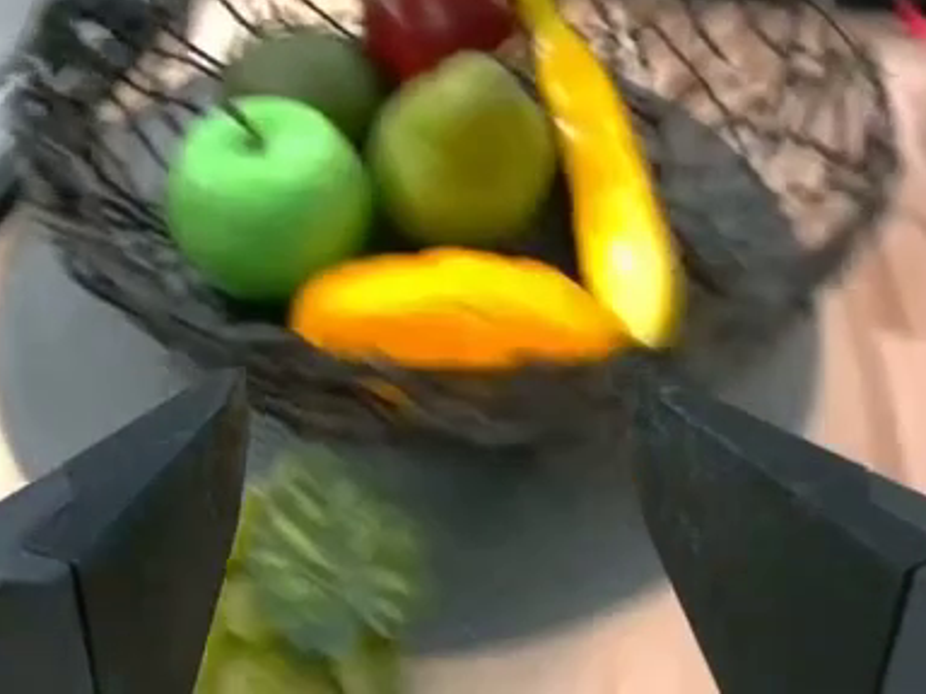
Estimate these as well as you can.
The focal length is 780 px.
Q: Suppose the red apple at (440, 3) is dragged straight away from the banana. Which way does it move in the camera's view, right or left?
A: left
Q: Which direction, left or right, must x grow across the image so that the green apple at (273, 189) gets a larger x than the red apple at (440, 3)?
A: left
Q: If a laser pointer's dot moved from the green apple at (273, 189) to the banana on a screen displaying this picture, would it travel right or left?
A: right
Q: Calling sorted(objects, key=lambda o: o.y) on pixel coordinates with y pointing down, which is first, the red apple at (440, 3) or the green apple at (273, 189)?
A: the red apple
